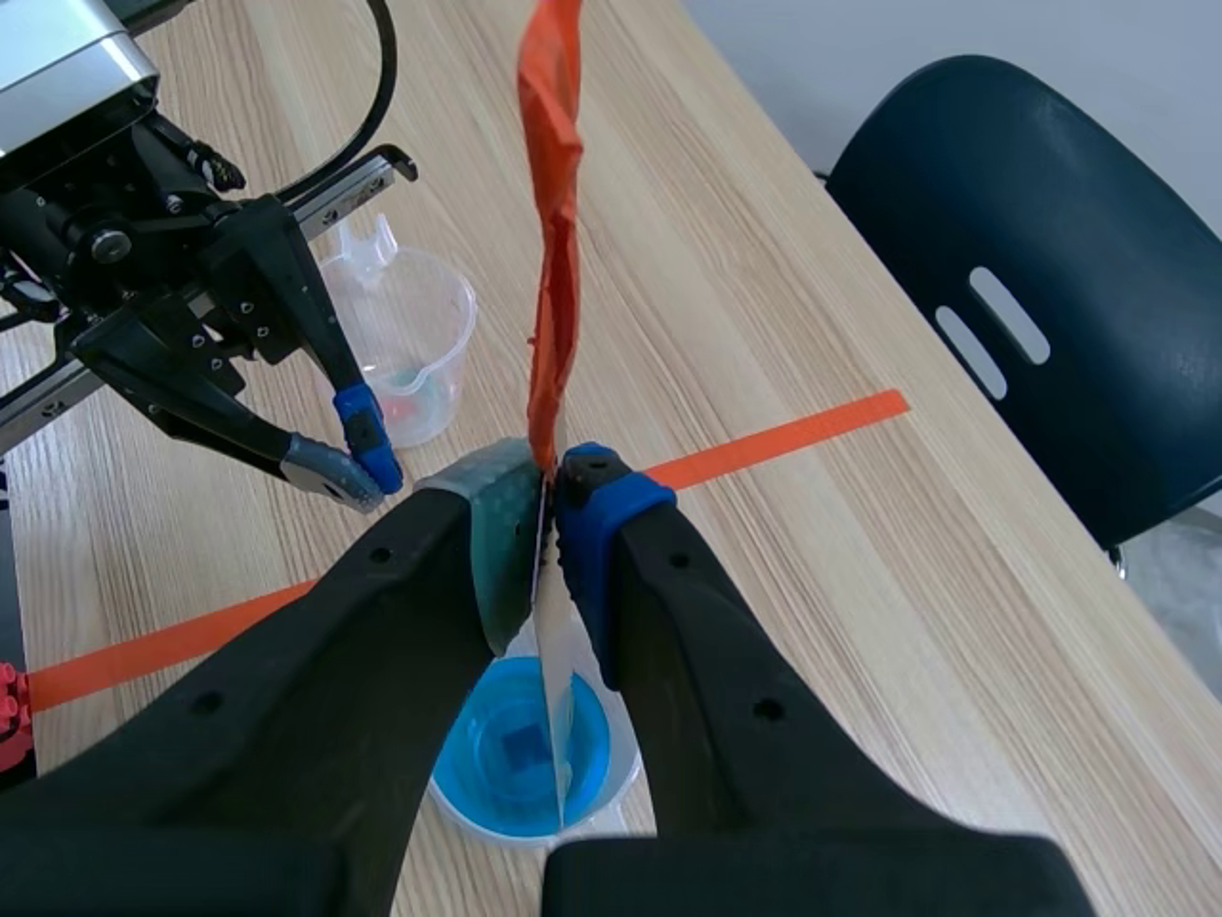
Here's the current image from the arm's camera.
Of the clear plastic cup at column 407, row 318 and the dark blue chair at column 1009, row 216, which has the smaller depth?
It looks like the clear plastic cup is nearer.
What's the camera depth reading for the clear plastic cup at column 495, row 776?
About 13.9 inches from the camera.
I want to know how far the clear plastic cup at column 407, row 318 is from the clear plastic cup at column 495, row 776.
About 11.5 inches, straight-line.
